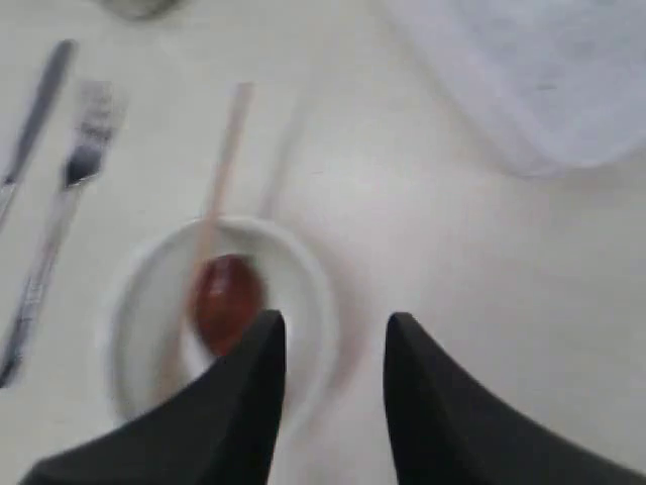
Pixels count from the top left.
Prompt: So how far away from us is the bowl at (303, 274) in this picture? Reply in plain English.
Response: About 300 mm from the camera.

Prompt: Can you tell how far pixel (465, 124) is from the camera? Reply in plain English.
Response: Pixel (465, 124) sits about 290 mm away.

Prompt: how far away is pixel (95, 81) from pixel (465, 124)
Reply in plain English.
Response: 242 mm

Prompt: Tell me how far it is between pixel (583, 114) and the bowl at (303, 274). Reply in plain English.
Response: Around 182 mm, point to point.

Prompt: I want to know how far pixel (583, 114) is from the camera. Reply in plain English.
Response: Depth: 278 mm.

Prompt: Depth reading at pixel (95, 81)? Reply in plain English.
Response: I'd say 336 mm.

